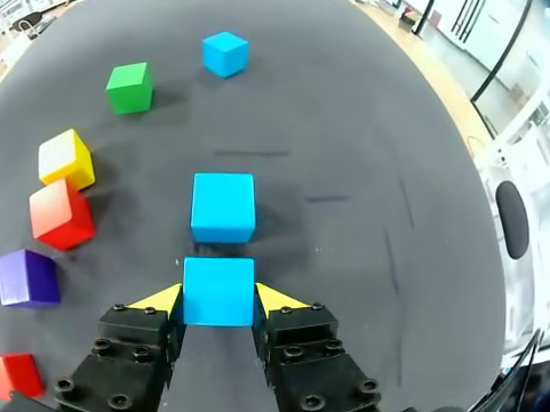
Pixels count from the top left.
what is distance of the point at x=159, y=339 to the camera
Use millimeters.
It's about 60 millimeters away.
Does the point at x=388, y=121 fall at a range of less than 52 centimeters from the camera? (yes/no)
yes
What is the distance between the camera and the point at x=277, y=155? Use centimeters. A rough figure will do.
Estimated at 17 centimeters.
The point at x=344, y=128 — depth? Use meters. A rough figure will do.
0.20 meters, roughly.
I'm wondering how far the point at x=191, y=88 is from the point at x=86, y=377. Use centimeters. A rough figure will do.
My estimate is 21 centimeters.
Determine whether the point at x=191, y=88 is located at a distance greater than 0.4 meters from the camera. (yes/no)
no
